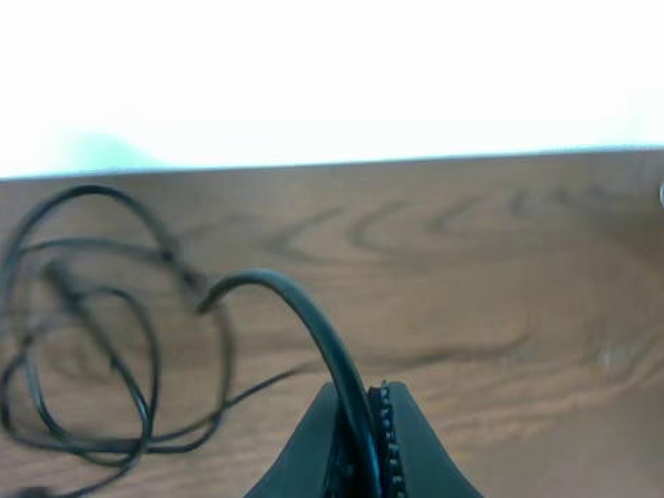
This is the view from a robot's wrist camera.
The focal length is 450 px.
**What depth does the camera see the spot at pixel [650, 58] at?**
roughly 20.8 inches

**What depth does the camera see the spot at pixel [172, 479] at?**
roughly 14.1 inches

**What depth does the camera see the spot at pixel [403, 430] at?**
roughly 2.8 inches

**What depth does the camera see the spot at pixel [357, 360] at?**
roughly 17.3 inches

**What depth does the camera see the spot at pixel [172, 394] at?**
roughly 15.2 inches

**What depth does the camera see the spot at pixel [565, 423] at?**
roughly 18.2 inches

